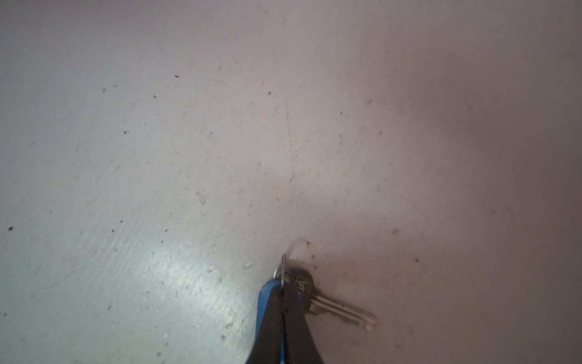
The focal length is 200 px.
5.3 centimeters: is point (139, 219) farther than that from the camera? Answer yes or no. yes
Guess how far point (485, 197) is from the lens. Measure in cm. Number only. 9.6
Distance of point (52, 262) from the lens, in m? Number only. 0.123
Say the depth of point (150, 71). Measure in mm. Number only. 125
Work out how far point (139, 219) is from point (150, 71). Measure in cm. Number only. 8.5
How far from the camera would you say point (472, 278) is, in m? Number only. 0.094
